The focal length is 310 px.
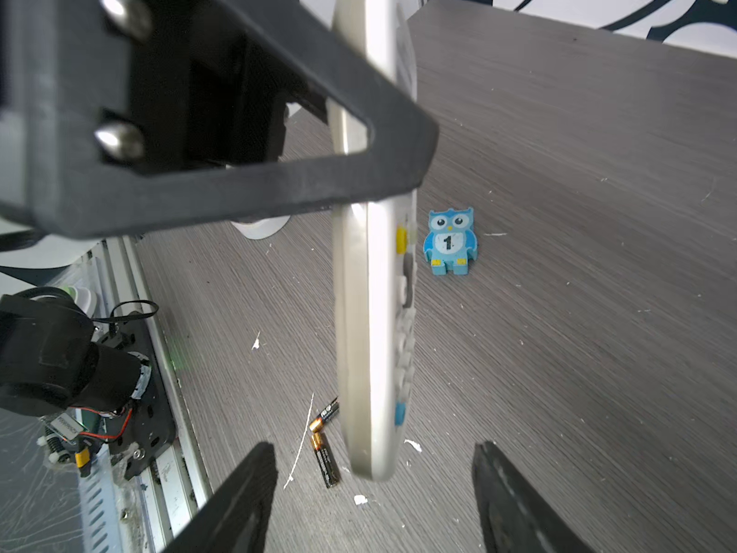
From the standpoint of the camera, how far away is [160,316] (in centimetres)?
43.7

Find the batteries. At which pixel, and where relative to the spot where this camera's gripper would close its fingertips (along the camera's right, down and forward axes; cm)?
(325,414), offset (-4.1, 7.0, 19.8)

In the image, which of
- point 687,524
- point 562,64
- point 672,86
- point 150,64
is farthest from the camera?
point 562,64

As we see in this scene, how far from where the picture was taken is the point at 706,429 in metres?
0.211

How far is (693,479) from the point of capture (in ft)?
0.662

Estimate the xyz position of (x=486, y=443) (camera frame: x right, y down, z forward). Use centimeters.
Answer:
(3.4, 4.5, 8.8)

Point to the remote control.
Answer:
(371,311)

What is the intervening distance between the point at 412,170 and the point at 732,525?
0.300 m

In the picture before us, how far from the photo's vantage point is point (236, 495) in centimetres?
7.1

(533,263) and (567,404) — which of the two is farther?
(533,263)

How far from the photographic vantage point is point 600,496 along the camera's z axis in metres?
0.212

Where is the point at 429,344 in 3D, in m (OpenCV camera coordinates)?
(0.059, 0.063, 0.299)

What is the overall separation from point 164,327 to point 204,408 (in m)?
0.140

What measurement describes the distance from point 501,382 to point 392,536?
0.473 ft

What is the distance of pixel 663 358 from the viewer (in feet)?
0.778

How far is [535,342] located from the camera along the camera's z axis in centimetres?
27.1

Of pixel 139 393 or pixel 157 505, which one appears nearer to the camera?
pixel 157 505

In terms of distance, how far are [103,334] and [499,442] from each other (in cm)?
51.2

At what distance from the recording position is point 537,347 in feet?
0.880
